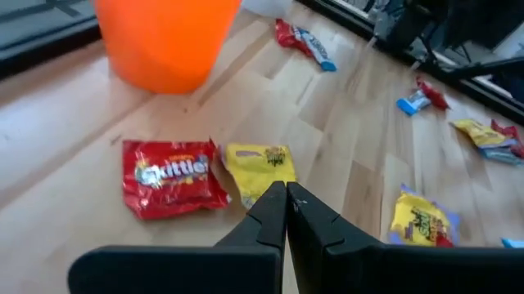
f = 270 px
**Question:** Suppose two grippers wait at opposite side edges of the image. Which one, right or left, has the longer reach to the red candy packet at (172, 187)?
(A) left (B) right
**Answer:** B

**Question:** If a box is put right beside the red candy packet at (172, 187) on its left-hand side in the picture, is it horizontally closer to the yellow packet at (259, 163) than the red candy packet at (172, 187) is?
(A) no (B) yes
**Answer:** A

